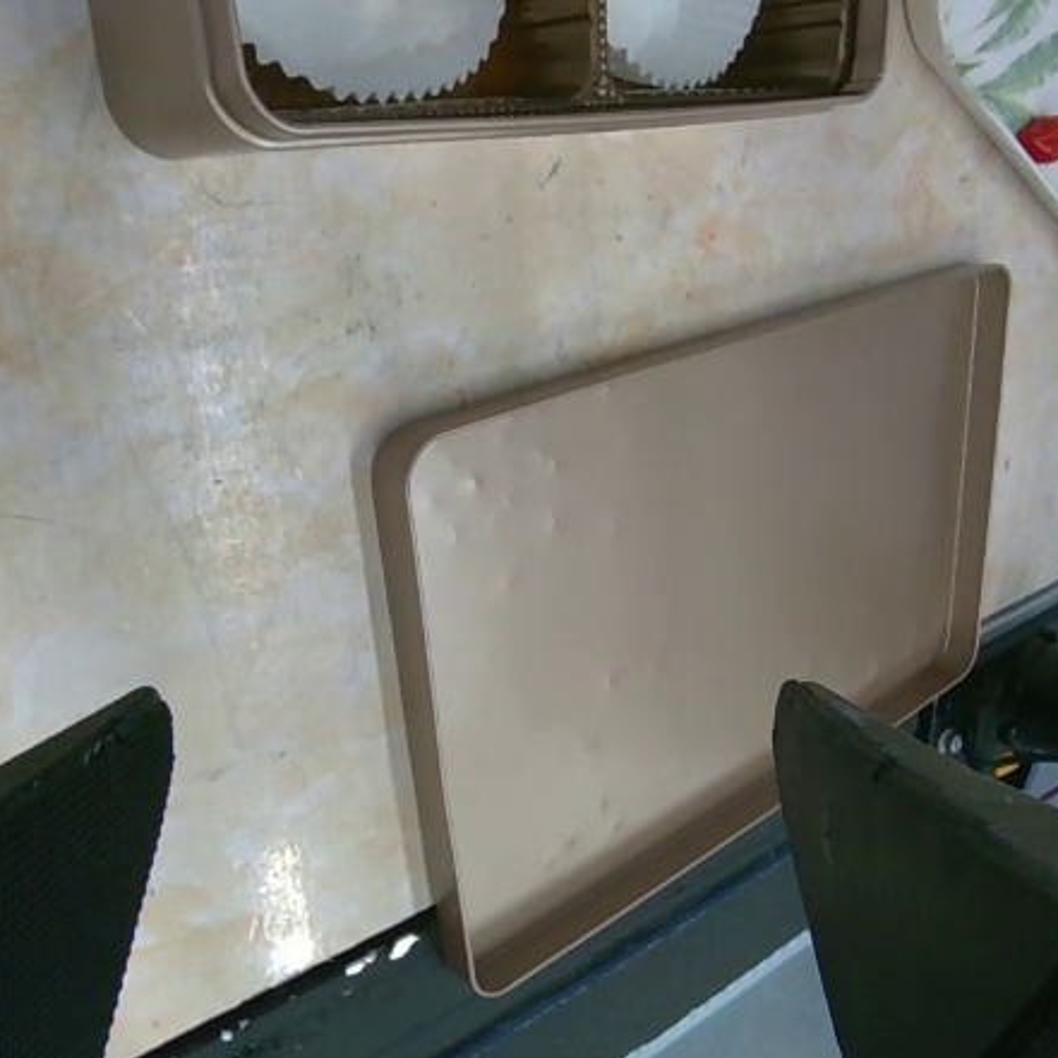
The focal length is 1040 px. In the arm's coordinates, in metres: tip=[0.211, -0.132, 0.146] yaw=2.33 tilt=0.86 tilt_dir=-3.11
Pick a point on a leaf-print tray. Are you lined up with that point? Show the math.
Leaf-print tray: pixel (1011, 49)
Going straight down, the gripper lands at: (136, 537)
Gap right in the picture ≈ 0.366 m
Gap up in the picture ≈ 0.155 m
Picture right, in the arm's axes = (cos(yaw), sin(yaw)) = (cos(2.33), sin(2.33)) = (-0.688, 0.725)
Picture up, in the arm's axes = (-sin(yaw), cos(yaw)) = (-0.725, -0.688)
Move = gap right × picture right + gap up × picture up = 0.366 × (-0.688, 0.725) + 0.155 × (-0.725, -0.688) = (-0.364, 0.159) m
Goal = tip + move = (0.211, -0.132) + (-0.364, 0.159) = (-0.153, 0.027) m
Length of the move = √((-0.364)² + 0.159²) = 0.397 m
Lined up (within 0.02 m)? 0.397 ≥ 0.02, so no
